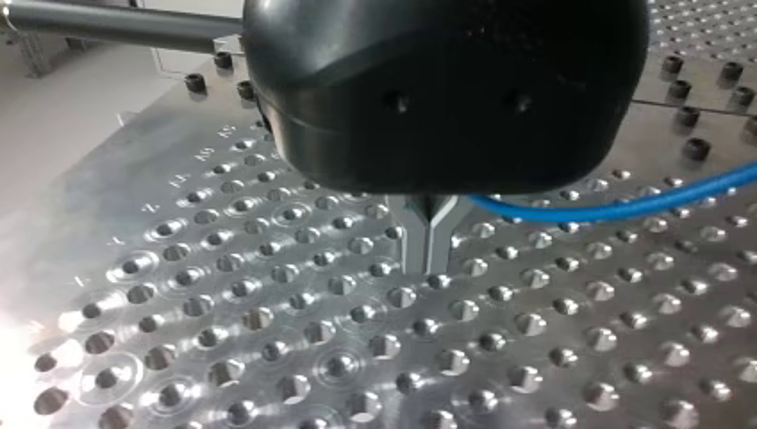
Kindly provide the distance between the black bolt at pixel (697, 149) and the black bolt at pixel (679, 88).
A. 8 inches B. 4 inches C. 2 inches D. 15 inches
C
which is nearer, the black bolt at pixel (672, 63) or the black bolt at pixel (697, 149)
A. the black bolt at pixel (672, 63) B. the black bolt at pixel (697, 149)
B
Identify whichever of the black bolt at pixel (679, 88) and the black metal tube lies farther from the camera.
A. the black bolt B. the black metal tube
B
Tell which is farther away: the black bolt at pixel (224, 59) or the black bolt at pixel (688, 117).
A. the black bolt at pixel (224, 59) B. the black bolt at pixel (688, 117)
A
